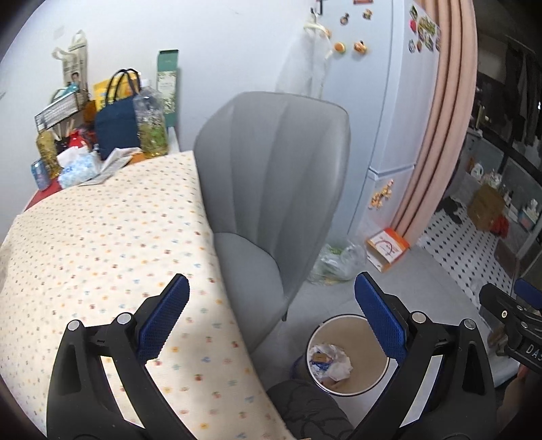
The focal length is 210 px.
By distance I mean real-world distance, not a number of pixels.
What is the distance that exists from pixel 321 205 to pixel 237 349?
302 millimetres

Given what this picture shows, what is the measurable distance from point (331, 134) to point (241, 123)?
283mm

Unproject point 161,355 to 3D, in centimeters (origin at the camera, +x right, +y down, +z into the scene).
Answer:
(-11.2, 14.2, 15.5)

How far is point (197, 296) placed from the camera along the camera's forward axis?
0.217 meters

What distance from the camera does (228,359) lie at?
16.6 cm

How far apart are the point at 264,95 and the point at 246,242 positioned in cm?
46.6

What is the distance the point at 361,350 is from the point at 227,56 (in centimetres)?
129.7

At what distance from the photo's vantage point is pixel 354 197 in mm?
978

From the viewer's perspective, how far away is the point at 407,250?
4.013ft

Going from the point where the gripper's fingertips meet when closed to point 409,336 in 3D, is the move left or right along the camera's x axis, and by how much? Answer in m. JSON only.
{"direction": "right", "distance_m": 0.054}

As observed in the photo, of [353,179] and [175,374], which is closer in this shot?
[175,374]

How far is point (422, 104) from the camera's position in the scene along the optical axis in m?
0.696

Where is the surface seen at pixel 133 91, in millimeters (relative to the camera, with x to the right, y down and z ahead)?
(-426, -390, 456)

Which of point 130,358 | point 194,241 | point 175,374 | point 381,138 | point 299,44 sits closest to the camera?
point 130,358

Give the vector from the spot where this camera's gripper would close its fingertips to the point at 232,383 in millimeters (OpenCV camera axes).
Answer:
(-36, 121, 15)

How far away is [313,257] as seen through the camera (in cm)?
46.0

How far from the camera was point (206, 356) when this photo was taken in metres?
0.164

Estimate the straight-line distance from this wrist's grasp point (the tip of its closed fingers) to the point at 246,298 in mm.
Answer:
440

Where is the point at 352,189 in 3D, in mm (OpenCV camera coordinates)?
(406, -138, 972)

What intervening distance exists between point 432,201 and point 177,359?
131.5 centimetres

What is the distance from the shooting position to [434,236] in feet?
4.401

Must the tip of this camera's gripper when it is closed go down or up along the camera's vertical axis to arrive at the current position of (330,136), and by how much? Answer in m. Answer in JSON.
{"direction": "up", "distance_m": 0.201}

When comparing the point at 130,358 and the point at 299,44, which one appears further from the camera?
the point at 299,44

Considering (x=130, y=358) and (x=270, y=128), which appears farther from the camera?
(x=270, y=128)

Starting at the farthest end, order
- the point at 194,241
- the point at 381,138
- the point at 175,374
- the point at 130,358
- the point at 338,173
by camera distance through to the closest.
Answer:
the point at 381,138 → the point at 338,173 → the point at 194,241 → the point at 175,374 → the point at 130,358

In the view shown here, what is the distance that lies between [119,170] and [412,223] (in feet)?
4.866

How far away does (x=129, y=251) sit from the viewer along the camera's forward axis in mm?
255
